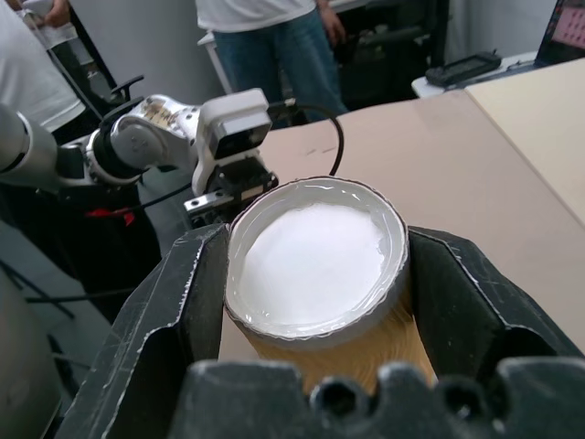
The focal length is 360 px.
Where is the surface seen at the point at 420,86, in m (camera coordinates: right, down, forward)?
(0.384, -0.379, 1.044)

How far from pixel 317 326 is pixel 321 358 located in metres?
0.010

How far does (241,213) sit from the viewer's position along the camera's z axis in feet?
0.409

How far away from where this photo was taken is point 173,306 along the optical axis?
0.203 feet

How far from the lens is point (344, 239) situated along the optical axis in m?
0.104

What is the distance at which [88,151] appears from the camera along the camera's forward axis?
0.367 m

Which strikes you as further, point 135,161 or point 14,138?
point 135,161

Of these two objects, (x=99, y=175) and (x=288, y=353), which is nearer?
(x=288, y=353)

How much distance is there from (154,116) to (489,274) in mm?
336

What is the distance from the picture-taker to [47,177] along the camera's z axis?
1.154 feet

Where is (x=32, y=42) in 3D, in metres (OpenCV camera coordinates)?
(-0.613, -0.421, 0.869)

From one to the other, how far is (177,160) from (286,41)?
35.70 inches

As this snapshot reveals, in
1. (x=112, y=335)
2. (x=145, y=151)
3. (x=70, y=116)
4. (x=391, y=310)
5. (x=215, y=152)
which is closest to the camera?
(x=112, y=335)

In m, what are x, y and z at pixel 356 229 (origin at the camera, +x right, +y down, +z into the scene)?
(0.020, 0.003, 0.105)

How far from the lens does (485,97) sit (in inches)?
22.74

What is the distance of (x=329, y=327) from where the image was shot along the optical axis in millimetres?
85

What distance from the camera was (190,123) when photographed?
33.1 centimetres

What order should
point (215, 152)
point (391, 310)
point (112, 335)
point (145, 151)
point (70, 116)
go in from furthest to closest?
point (70, 116)
point (145, 151)
point (215, 152)
point (391, 310)
point (112, 335)

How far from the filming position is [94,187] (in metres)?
0.381

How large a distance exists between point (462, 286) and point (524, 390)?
0.066 feet

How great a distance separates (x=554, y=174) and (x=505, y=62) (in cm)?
80.4

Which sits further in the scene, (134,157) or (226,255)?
(134,157)

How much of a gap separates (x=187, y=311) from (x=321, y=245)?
0.171 feet
